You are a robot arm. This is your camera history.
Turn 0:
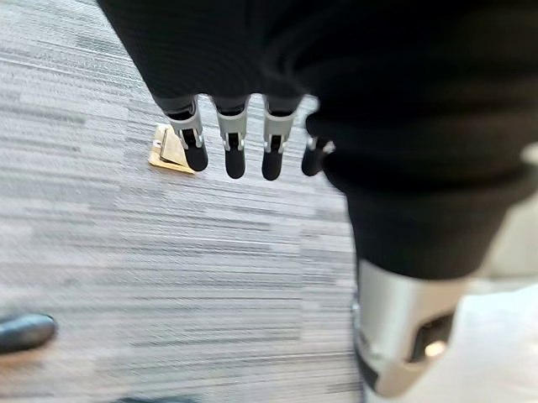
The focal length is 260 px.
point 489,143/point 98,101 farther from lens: point 98,101
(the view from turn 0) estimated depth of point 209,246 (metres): 0.632
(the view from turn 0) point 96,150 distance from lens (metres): 0.563
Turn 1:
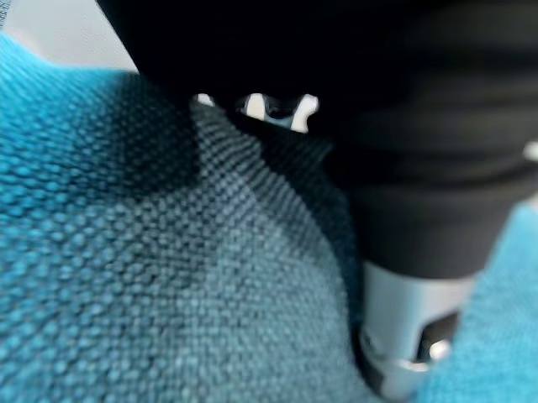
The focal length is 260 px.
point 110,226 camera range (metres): 0.061
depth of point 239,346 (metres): 0.065
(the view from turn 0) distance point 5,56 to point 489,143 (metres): 0.823
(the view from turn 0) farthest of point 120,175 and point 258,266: point 258,266
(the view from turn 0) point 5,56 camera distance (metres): 0.526
